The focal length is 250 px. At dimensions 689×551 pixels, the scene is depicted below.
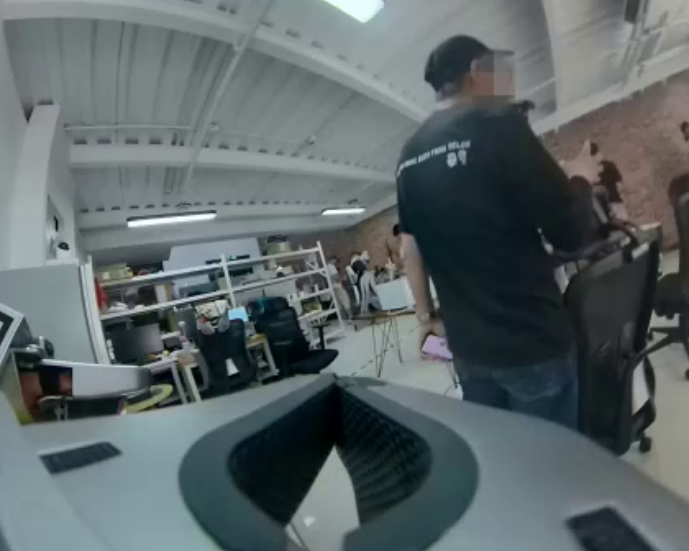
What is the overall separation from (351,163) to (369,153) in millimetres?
333

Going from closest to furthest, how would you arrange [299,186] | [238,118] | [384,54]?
[384,54], [238,118], [299,186]

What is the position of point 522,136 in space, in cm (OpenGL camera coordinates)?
(32.9, 24.5, -35.7)

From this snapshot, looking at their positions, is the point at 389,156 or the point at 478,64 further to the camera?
the point at 389,156

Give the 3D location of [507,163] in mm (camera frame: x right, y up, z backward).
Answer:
(297, 197, -376)

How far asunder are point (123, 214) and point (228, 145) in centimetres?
207.2

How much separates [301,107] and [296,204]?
8.583ft

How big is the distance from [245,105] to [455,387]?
10.032 feet

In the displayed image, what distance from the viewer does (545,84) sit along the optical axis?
2435mm

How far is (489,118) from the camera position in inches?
14.93

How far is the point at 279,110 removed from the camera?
6.955ft

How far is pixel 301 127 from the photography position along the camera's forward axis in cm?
251.8

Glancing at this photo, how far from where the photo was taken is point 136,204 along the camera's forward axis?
2.806 m

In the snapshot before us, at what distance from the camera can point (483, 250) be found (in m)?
0.457

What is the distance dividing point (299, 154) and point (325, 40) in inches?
68.79

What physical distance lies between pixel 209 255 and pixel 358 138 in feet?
11.032

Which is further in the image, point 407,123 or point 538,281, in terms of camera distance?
point 407,123

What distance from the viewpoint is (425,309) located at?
770 millimetres

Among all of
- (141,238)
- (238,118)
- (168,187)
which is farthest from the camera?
(141,238)

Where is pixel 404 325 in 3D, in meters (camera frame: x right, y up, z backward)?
(0.956, -0.807, -3.912)

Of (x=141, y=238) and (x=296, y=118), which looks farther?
(x=141, y=238)

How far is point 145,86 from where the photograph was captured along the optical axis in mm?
1247

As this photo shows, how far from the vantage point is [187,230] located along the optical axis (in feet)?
11.982
